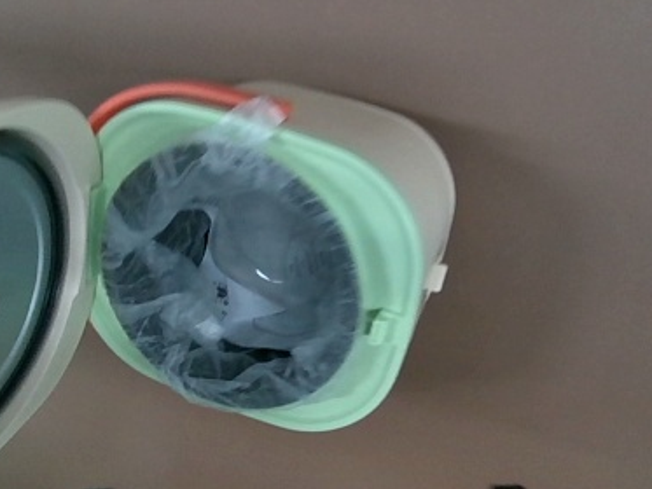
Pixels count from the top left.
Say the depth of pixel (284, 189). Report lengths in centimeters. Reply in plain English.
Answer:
That's 30.5 cm.
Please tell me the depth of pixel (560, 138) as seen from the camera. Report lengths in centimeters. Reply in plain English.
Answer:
Estimated at 42.7 cm.
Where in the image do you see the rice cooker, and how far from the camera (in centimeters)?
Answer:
(388, 358), 32.3 cm
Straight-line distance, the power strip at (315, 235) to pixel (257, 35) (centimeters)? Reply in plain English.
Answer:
I can't find the power strip in this picture.
